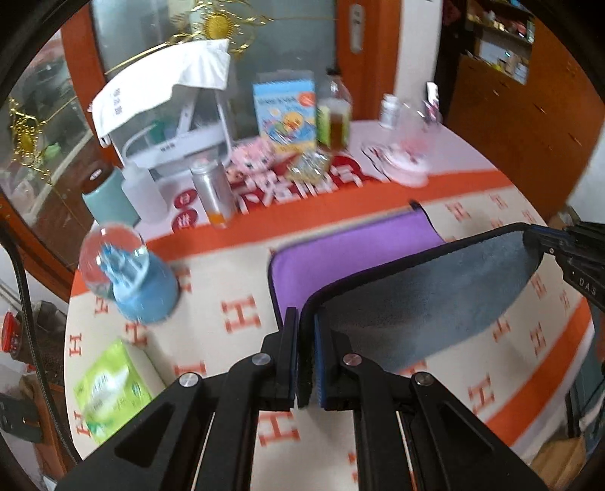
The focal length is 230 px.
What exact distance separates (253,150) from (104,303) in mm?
385

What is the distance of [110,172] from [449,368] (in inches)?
24.91

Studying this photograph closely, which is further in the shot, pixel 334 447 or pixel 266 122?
pixel 266 122

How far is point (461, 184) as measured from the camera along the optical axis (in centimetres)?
43.0

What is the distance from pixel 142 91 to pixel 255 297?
1.332 feet

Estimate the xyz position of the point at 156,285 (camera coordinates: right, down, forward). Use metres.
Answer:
(-0.185, 0.038, 0.255)

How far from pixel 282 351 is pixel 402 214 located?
354 mm

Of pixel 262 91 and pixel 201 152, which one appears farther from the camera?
pixel 201 152

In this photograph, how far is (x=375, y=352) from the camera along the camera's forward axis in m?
0.19

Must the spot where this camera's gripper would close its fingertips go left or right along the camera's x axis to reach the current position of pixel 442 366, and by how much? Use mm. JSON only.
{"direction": "right", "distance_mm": 180}

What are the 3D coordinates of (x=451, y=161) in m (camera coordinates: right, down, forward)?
(0.401, -0.253, 0.487)

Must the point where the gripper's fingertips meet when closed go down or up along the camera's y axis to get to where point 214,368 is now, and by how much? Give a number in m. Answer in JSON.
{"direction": "down", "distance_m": 0.103}

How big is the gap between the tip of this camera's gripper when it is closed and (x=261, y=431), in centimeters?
18.4

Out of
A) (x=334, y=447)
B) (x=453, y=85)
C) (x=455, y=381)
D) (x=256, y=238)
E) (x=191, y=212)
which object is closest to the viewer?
(x=334, y=447)

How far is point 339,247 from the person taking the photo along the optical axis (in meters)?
0.33

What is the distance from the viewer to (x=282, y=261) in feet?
1.06

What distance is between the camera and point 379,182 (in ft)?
1.40

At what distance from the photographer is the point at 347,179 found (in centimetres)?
43.5

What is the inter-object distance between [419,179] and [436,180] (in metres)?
0.07

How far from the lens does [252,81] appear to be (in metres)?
0.48

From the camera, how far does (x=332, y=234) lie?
34.5 cm

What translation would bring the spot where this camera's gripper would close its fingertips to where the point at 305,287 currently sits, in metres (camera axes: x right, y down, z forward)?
(0.006, 0.006, 0.171)

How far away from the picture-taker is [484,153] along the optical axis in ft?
4.66

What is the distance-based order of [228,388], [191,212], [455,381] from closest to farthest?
1. [228,388]
2. [455,381]
3. [191,212]

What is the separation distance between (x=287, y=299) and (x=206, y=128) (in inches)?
14.11

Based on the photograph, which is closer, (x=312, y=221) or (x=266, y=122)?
(x=312, y=221)

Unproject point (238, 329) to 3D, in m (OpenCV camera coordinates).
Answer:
(-0.078, 0.093, 0.276)
